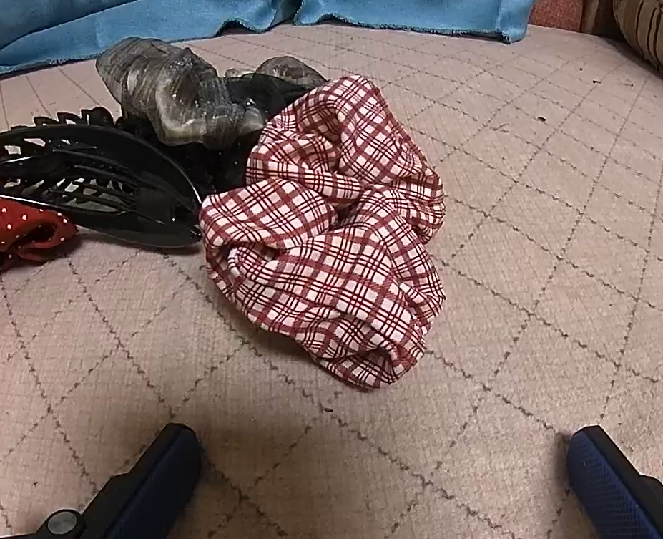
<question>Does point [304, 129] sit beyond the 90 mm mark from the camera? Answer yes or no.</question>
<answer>Yes</answer>
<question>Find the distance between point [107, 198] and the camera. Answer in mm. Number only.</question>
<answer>152</answer>
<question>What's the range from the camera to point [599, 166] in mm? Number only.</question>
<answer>195</answer>
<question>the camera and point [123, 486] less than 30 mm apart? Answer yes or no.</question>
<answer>No</answer>
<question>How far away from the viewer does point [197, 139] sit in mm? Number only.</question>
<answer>141</answer>
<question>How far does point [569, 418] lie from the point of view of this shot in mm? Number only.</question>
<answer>104</answer>
